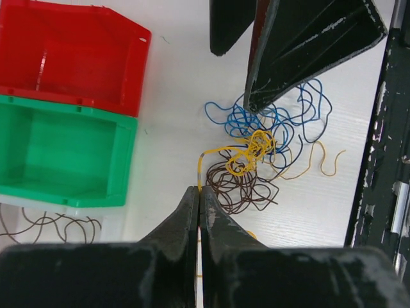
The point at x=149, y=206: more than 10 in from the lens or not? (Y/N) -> Y.
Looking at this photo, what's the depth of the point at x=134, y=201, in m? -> 0.403 m.
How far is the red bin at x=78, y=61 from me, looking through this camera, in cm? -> 40.9 cm.
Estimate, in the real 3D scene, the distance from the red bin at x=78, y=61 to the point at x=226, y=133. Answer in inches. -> 9.6 in.
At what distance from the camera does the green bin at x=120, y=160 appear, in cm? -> 36.4 cm.
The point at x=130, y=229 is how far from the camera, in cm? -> 40.3 cm.
